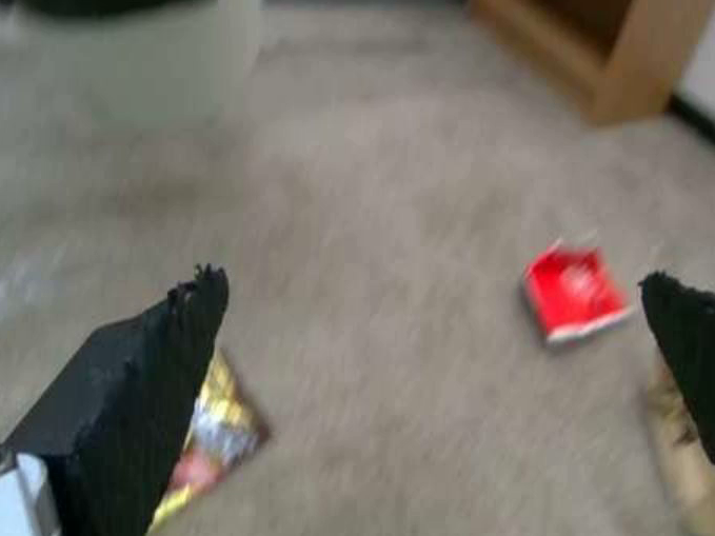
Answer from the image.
The range from the camera to the spot at (127,433) is 3 in.
From the viewpoint of this photo, the spot at (74,476) is 3 in away.
The spot at (117,479) sits 3 in from the camera.
In camera coordinates, the spot at (57,454) has a depth of 3 in.
Comparing the spot at (286,371) with the spot at (11,534), the nearer to the camera is the spot at (11,534).
The spot at (147,404) sits 3 in from the camera.
